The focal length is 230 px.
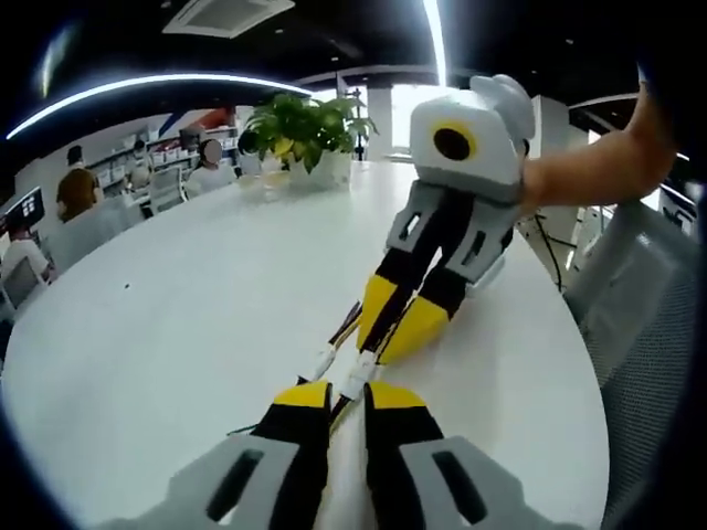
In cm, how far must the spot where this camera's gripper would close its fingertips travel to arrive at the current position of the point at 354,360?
3.8

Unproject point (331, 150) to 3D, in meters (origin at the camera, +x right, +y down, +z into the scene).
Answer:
(-0.056, -0.358, 0.605)

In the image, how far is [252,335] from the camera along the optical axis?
18.1 centimetres

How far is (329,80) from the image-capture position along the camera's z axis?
4.46 m

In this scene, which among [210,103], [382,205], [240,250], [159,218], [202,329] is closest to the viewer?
[202,329]

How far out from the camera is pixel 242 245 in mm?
341

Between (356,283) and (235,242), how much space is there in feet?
0.77

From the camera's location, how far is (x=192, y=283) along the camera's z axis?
0.25 metres

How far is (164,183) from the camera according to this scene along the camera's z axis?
186.6cm

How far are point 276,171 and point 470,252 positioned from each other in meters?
0.59

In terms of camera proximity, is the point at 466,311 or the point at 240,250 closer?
the point at 466,311

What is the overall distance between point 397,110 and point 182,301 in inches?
232.15

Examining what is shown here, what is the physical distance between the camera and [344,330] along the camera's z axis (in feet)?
0.59

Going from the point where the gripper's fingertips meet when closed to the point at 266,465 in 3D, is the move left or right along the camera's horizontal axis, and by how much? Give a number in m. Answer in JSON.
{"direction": "left", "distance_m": 0.020}

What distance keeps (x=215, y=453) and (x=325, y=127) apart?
0.67 meters

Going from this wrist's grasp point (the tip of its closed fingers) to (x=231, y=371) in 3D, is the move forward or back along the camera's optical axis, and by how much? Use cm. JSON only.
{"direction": "forward", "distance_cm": 2.3}

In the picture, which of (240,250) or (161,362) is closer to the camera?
(161,362)

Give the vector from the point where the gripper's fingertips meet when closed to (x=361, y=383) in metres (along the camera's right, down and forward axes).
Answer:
(0.009, 0.012, 0.000)

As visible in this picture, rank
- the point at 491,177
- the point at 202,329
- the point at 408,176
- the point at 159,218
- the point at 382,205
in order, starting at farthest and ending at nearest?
the point at 408,176 → the point at 159,218 → the point at 382,205 → the point at 202,329 → the point at 491,177

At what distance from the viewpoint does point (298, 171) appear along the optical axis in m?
0.60

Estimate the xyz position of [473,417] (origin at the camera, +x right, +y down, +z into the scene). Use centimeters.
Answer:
(7.7, 9.0, 11.2)

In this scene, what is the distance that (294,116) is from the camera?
0.51 meters

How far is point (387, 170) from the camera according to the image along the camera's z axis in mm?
1124

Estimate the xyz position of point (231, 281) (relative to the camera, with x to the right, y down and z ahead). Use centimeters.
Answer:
(-14.4, 0.7, 25.4)

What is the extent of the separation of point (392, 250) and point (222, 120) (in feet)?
22.56

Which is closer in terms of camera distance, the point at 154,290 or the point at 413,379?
the point at 413,379

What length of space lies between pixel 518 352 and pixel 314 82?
6820 millimetres
